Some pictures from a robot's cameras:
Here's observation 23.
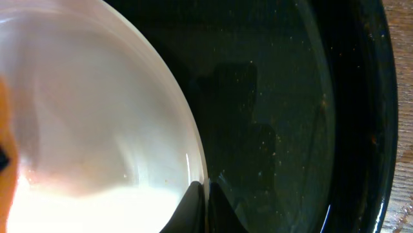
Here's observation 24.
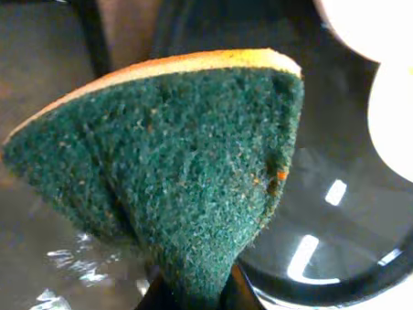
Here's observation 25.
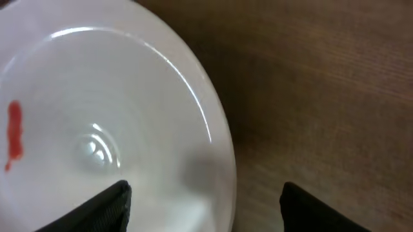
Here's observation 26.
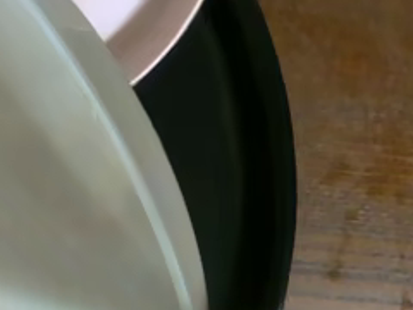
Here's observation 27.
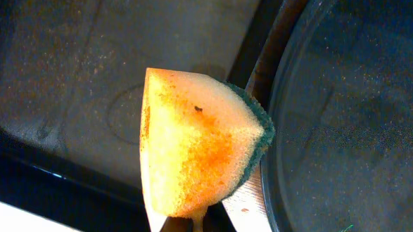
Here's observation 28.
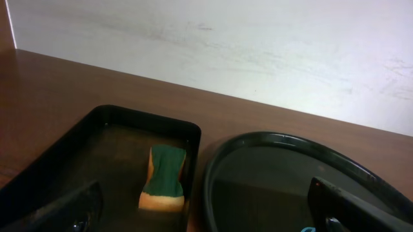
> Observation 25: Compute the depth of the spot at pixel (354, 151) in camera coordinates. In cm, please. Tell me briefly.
The spot at pixel (354, 151) sits about 12.7 centimetres away.
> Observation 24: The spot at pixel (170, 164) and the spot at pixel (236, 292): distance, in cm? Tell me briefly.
3.0 centimetres or so.
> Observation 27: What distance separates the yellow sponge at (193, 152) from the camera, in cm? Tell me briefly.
The depth is 6.8 centimetres.
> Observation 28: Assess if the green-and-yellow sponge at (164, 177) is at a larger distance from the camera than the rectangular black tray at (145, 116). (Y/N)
N.
